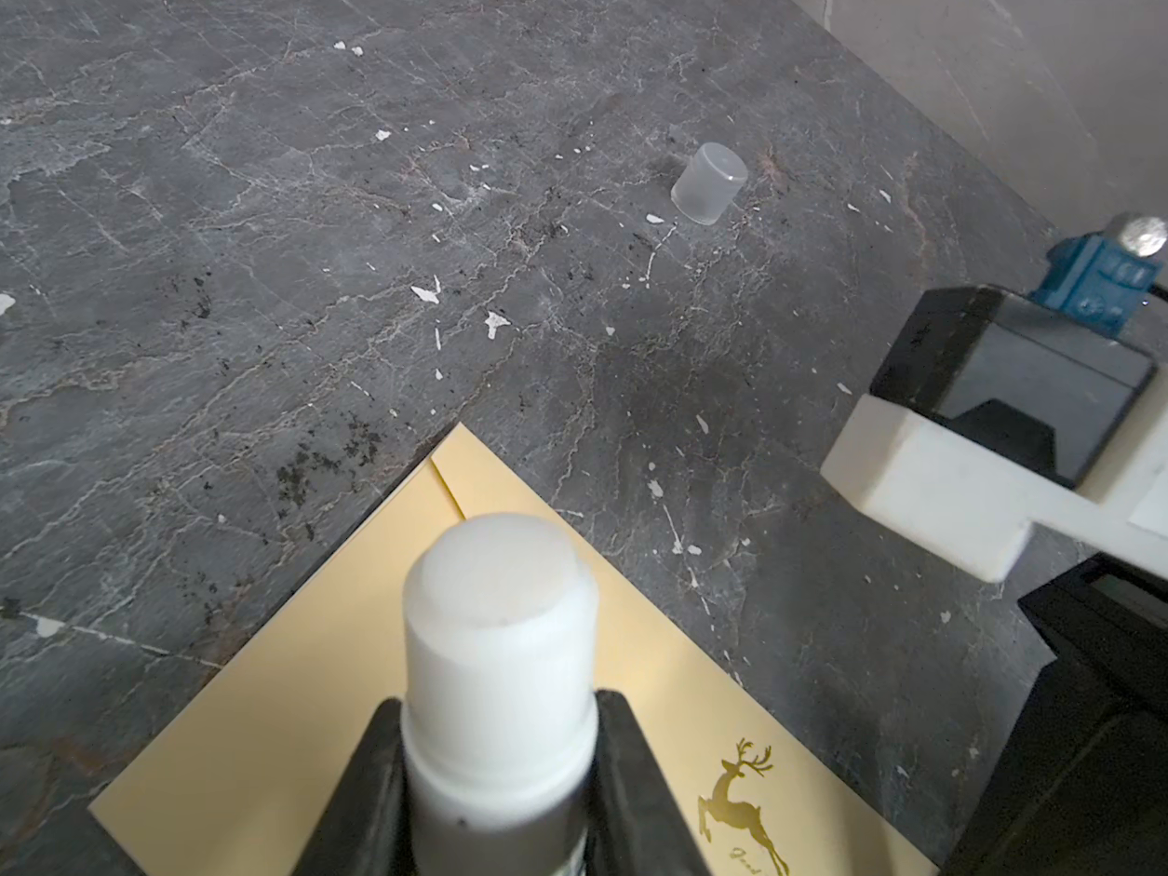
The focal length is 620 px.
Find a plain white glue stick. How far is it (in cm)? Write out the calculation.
Location: (500, 591)
Opposite edges: (403, 743), (594, 744)
Size in pixels = sqrt((594 - 403)^2 + (744 - 743)^2) = 191 px
Real size ≈ 2.3 cm
Distance from the camera = focal length * real size / size in pixels = 620 * 2.3 / 191 = 7.5 cm
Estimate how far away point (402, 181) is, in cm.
23.2
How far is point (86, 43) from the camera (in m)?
0.21
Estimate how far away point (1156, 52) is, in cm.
45.0
